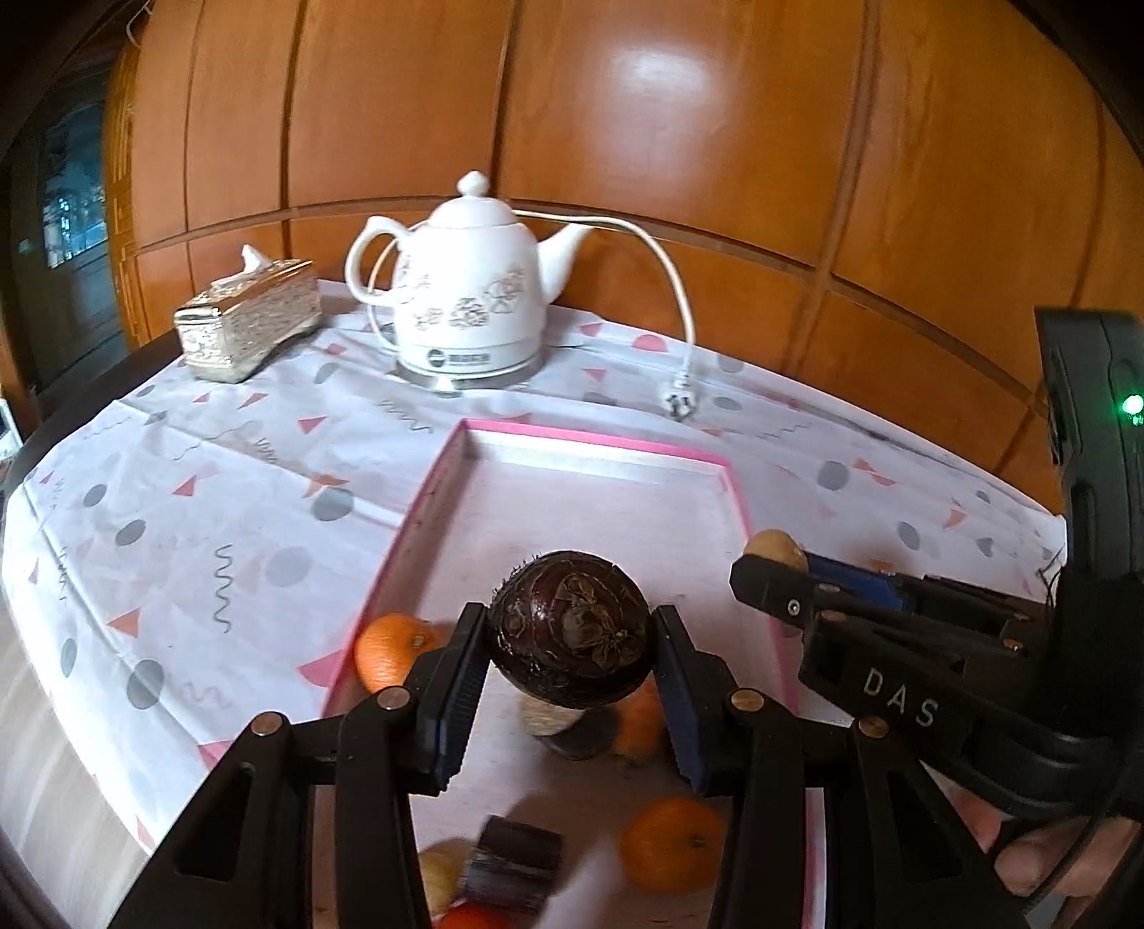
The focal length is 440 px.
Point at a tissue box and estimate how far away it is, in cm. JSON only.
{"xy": [247, 322], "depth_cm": 35.4}
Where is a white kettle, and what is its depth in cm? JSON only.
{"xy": [469, 286], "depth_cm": 32.0}
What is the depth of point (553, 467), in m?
0.299
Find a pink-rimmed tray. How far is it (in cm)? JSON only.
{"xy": [458, 458], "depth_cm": 28.3}
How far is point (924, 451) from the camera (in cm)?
41.5
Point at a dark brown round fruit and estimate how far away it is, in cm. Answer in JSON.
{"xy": [570, 629], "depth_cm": 10.2}
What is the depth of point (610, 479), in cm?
29.7
